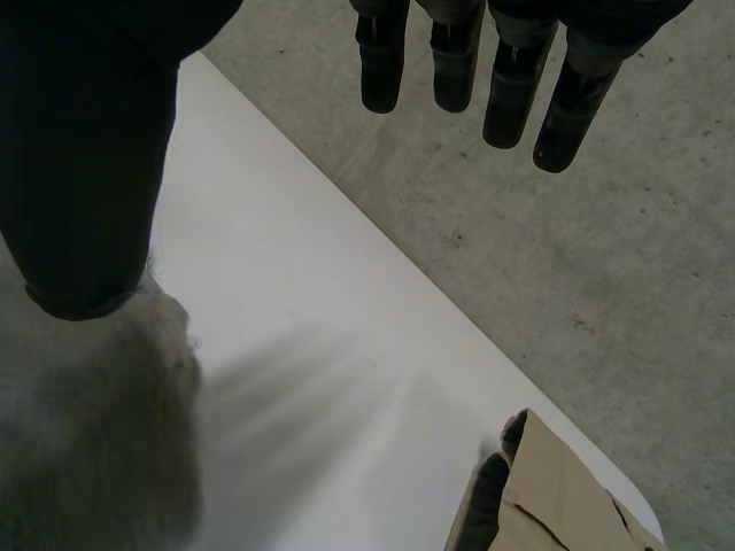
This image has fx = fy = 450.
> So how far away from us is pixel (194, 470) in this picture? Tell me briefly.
Measured from the camera, pixel (194, 470) is 22.8 centimeters away.
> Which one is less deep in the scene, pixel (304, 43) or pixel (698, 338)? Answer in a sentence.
Of pixel (304, 43) and pixel (698, 338), the lower depth value goes to pixel (698, 338).
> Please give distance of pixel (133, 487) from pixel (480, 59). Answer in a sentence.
Pixel (480, 59) lies at a distance from pixel (133, 487) of about 62.7 centimeters.
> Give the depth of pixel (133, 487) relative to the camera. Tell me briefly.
The scene depth at pixel (133, 487) is 20.4 centimeters.
